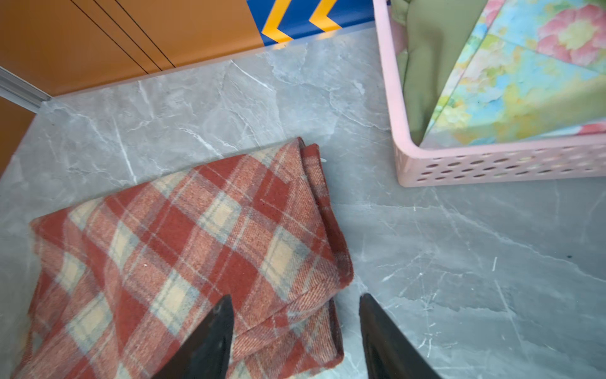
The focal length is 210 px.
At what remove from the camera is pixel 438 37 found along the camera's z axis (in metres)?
0.202

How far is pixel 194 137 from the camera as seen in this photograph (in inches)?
12.84

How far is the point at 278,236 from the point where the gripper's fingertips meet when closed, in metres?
0.113

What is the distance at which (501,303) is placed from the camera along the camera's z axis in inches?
6.62

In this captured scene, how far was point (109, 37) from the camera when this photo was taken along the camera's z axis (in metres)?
0.393

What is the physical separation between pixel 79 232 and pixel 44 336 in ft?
0.410

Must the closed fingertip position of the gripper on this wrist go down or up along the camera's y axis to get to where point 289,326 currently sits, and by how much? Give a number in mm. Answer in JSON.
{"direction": "down", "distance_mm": 60}

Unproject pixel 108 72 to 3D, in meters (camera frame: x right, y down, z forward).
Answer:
(-0.410, -0.228, 0.465)

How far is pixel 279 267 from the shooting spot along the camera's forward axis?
191 millimetres

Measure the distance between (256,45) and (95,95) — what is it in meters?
0.366

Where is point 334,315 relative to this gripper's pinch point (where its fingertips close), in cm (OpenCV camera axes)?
(3.5, 5.8, 9.2)

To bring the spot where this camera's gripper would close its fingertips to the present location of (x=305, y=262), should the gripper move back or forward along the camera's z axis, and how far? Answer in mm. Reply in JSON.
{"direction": "forward", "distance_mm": 87}

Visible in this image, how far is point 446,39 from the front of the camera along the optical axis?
7.70 inches

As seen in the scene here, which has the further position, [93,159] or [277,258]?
[93,159]

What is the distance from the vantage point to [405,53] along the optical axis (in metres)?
0.238

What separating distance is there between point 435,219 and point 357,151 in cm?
10.1

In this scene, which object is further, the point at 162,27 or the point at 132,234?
the point at 162,27

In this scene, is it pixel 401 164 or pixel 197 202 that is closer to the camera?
pixel 401 164

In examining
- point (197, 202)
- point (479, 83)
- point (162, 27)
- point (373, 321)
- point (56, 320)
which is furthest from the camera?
point (162, 27)

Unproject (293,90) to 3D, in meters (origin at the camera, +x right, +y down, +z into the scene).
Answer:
(-0.004, -0.124, 0.303)

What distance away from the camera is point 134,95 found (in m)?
0.409

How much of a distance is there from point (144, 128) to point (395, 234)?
1.367 ft

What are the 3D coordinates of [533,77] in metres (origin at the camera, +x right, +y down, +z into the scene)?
(0.194, -0.081, 0.174)

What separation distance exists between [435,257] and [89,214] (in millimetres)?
404

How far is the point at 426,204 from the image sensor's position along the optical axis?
0.679 feet

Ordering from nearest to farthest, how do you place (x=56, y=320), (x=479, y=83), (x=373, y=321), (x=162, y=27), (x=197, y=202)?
1. (x=373, y=321)
2. (x=479, y=83)
3. (x=197, y=202)
4. (x=56, y=320)
5. (x=162, y=27)

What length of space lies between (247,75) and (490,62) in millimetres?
299
